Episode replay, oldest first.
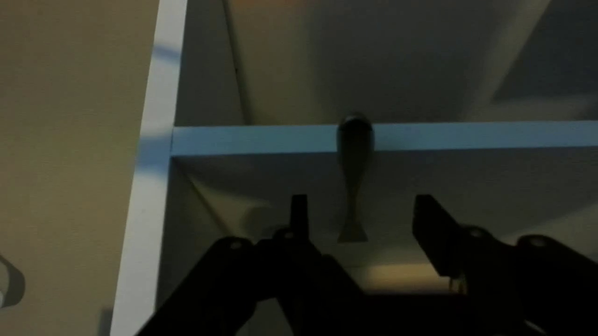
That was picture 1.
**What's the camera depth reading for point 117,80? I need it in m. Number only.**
0.481

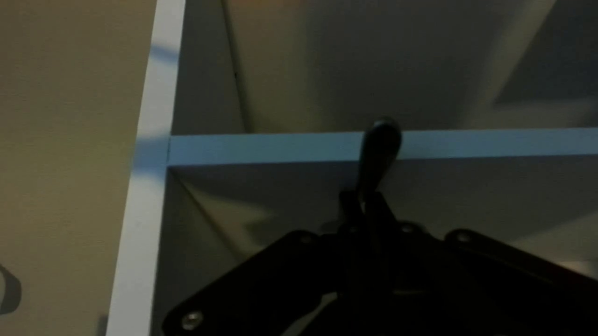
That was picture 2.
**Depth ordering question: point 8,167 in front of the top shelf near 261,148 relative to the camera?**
No.

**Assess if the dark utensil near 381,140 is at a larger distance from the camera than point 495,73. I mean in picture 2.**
No.

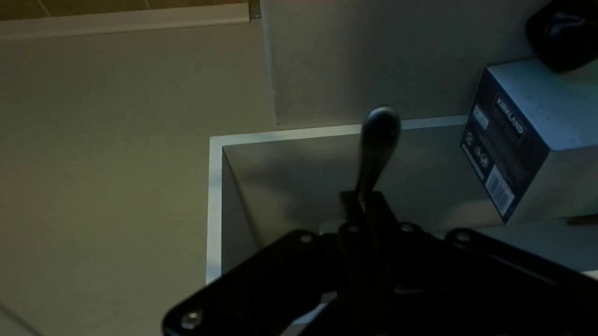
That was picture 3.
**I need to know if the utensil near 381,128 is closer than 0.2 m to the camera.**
Yes.

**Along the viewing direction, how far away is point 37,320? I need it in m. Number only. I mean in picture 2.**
0.462

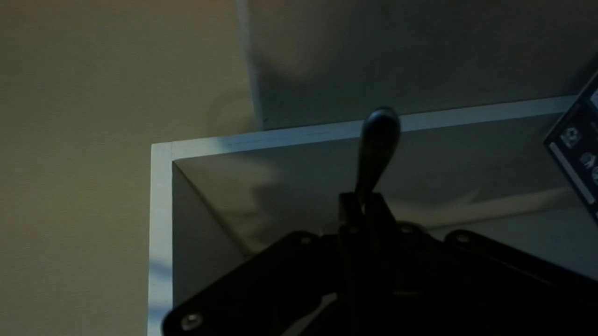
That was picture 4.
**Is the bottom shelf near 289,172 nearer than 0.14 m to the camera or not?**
No.

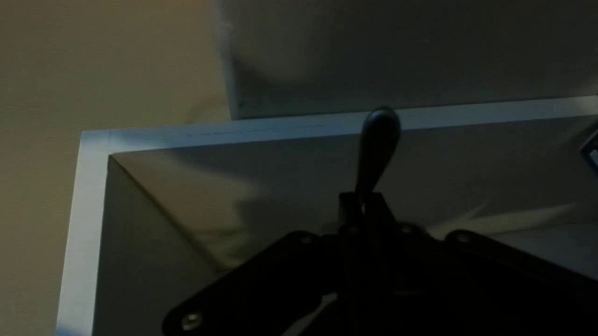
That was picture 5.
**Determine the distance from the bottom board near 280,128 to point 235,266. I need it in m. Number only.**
0.343

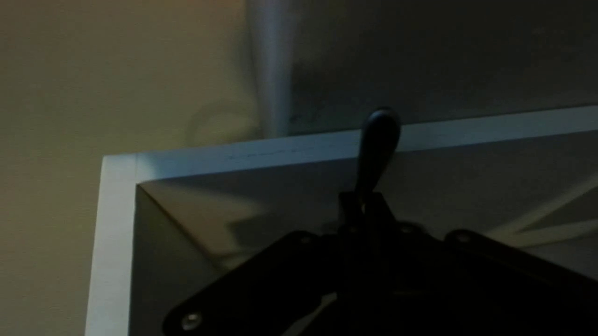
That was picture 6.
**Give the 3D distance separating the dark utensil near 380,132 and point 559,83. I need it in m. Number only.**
0.089

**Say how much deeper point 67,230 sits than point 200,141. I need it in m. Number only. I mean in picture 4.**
0.314

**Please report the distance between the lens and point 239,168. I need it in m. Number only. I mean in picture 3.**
0.413

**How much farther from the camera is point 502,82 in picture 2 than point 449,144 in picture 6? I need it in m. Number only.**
0.253

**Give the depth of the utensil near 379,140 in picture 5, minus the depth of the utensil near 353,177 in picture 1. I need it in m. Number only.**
-0.037

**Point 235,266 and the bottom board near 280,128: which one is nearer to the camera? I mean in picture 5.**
bottom board near 280,128

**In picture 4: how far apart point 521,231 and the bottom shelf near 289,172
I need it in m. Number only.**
0.506

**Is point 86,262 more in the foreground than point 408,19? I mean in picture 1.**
No.

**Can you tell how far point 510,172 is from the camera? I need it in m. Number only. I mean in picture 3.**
0.311

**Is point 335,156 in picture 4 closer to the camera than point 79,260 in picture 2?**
Yes.

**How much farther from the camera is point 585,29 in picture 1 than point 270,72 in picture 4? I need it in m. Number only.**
0.158

